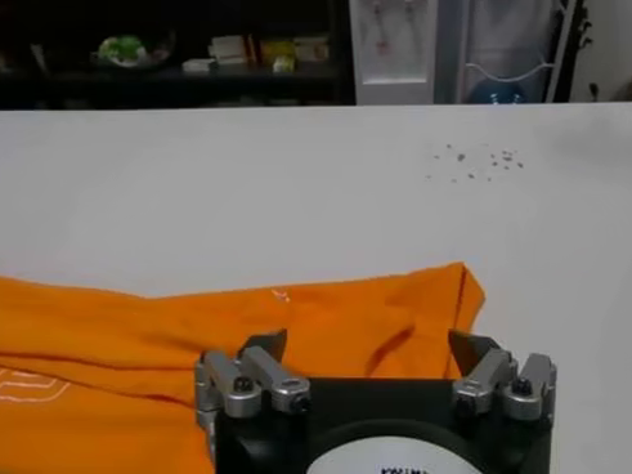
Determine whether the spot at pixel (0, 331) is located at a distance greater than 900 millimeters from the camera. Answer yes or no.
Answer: no
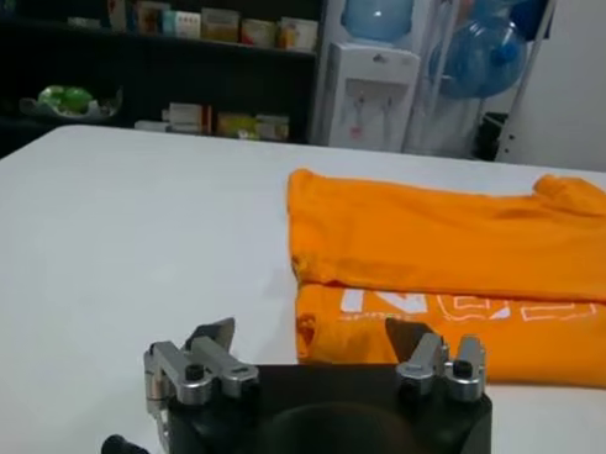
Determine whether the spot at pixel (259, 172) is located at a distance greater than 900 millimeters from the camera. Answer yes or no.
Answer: no
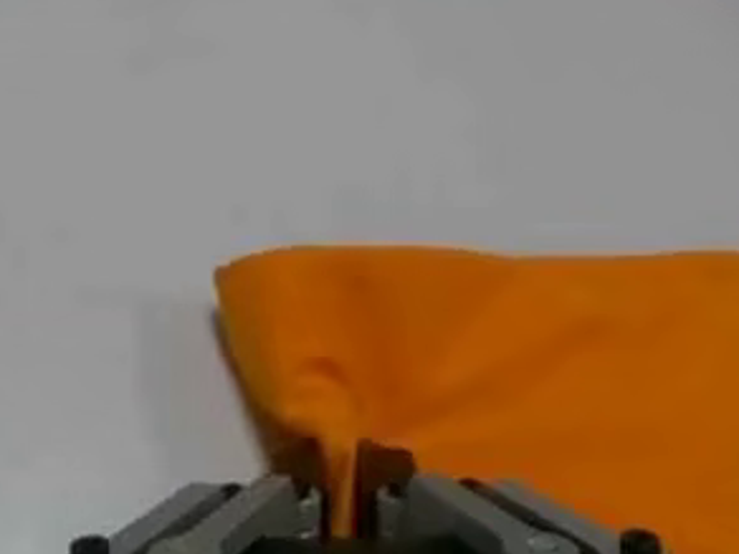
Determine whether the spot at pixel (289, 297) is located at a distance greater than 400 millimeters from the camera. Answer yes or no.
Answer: no
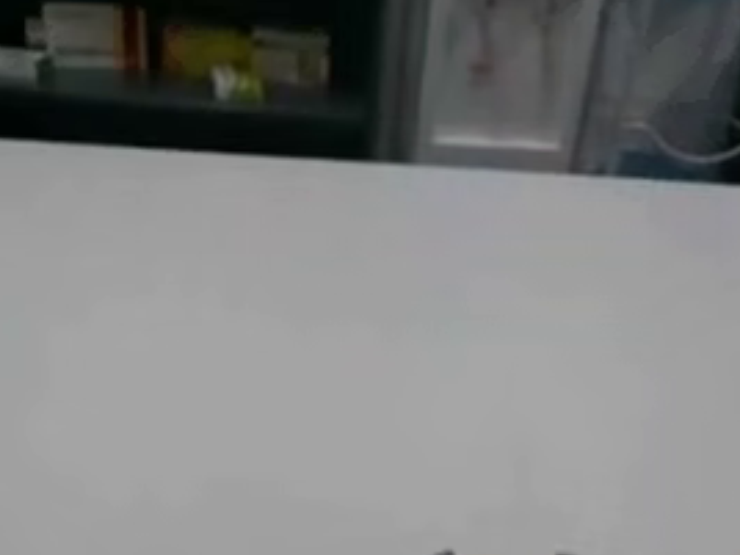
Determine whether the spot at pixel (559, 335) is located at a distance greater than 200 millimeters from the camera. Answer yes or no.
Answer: yes
